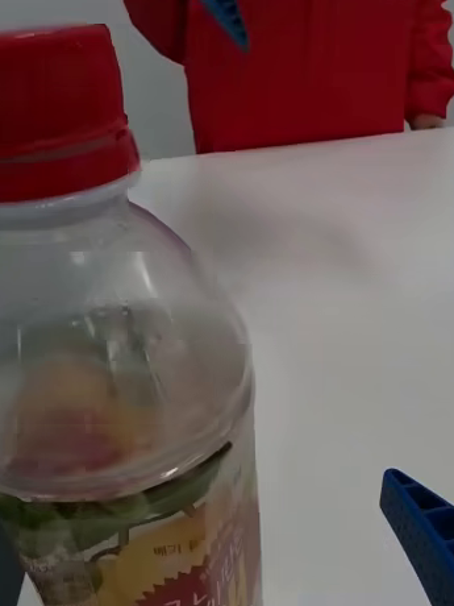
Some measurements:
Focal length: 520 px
From the viewpoint of this photo, the point at [108, 249] is 8.7 centimetres away.
Of the point at [90, 53] and the point at [212, 526], the camera is closer to the point at [90, 53].
The vector from the point at [265, 171] to the point at [212, 526] has a length of 70.5 centimetres.
In this image, the depth of the point at [7, 333] is roughly 8.3 centimetres.
The picture puts the point at [32, 426] at a depth of 8.3 centimetres.
The depth of the point at [265, 171] is 76.6 centimetres.
